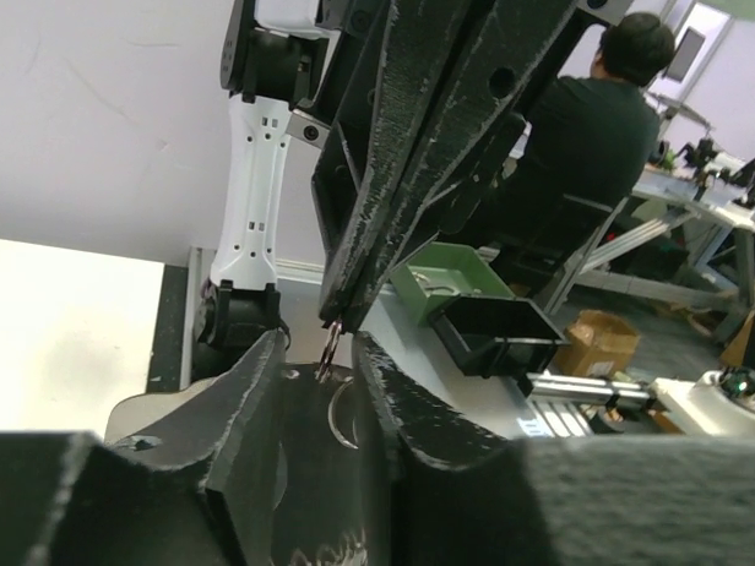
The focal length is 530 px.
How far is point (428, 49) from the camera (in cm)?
15.1
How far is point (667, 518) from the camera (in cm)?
3.0
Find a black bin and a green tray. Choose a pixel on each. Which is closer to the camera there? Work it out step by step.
Black bin: pixel (481, 324), depth: about 88.7 cm
Green tray: pixel (444, 272), depth: about 106.5 cm
Depths: 88.7 < 106.5
Answer: black bin
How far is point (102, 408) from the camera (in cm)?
55.6
